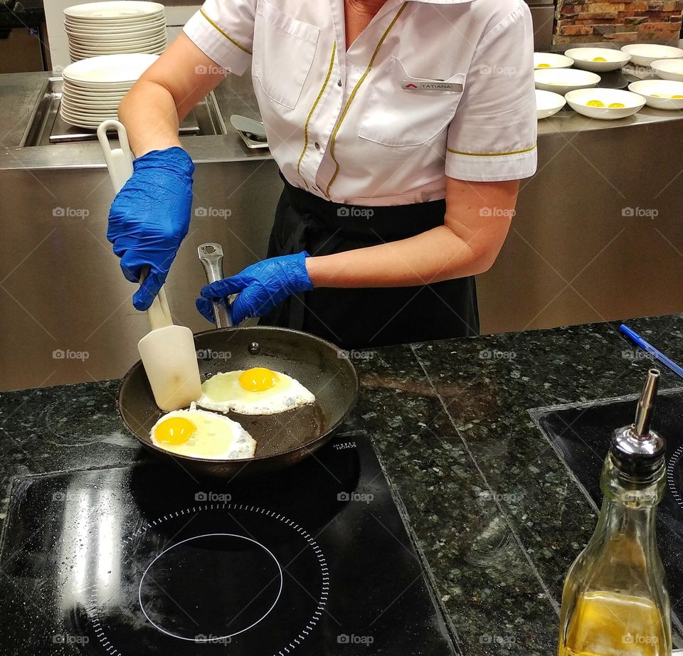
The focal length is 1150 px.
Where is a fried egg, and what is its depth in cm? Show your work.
Location: (254, 392)
Endpoints: (201, 390), (314, 396)
Apparent size = sqrt((314 - 201)^2 + (396 - 390)^2) = 113 px
Physical size ≈ 12.5 cm
Distance from the camera = focal length * physical size / apparent size = 1150 * 12.5 / 113 = 127.2 cm
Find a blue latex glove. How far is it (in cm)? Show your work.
Location: (152, 218)
Endpoints: (134, 305), (166, 149)
Apparent size = sqrt((166 - 134)^2 + (305 - 149)^2) = 159 px
Physical size ≈ 17.9 cm
Distance from the camera = focal length * physical size / apparent size = 1150 * 17.9 / 159 = 129.5 cm
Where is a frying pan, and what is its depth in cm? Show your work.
Location: (263, 428)
Endpoints: (120, 413), (357, 383)
Apparent size = sqrt((357 - 120)^2 + (413 - 383)^2) = 239 px
Physical size ≈ 26.3 cm
Distance from the camera = focal length * physical size / apparent size = 1150 * 26.3 / 239 = 126.5 cm
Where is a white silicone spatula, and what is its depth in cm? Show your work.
Location: (163, 334)
Endpoints: (110, 120), (183, 406)
Apparent size = sqrt((183 - 110)^2 + (406 - 120)^2) = 295 px
Physical size ≈ 31.8 cm
Distance from the camera = focal length * physical size / apparent size = 1150 * 31.8 / 295 = 124.0 cm
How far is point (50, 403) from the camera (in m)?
1.300
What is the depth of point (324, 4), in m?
1.374
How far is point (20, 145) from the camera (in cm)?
186.7
